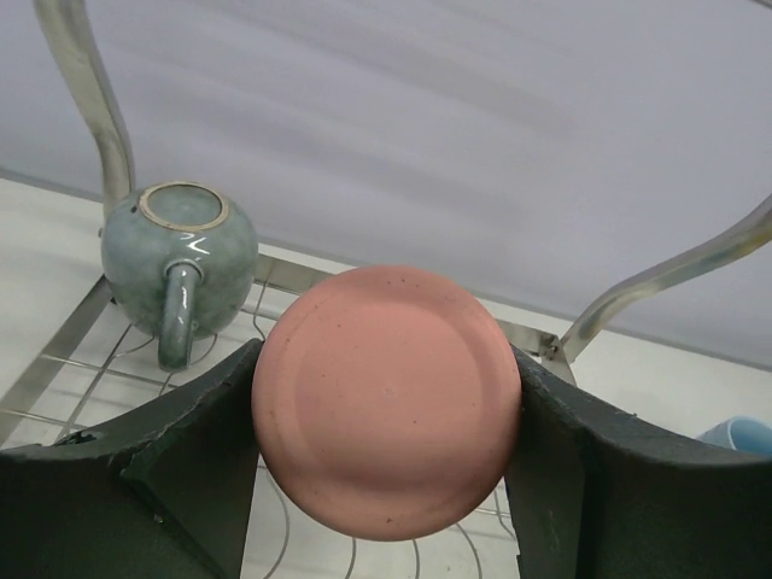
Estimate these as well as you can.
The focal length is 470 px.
gripper opening for the grey-blue cup near (177, 241)	99 mm.
the grey-blue cup near (177, 241) depth	278 mm.
